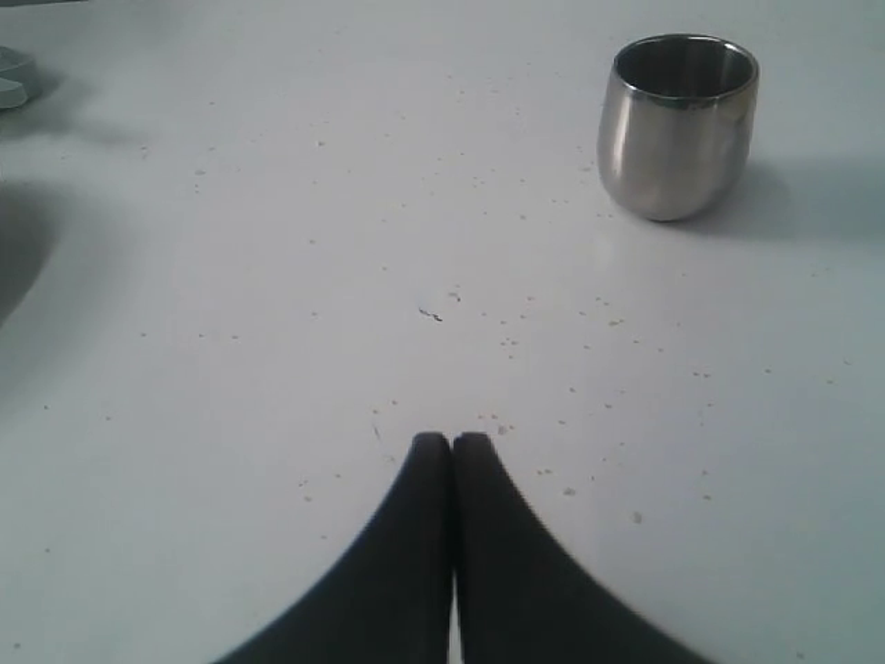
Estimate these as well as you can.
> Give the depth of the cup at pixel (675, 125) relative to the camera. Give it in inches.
12.4 inches
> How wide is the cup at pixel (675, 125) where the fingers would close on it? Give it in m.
0.070 metres
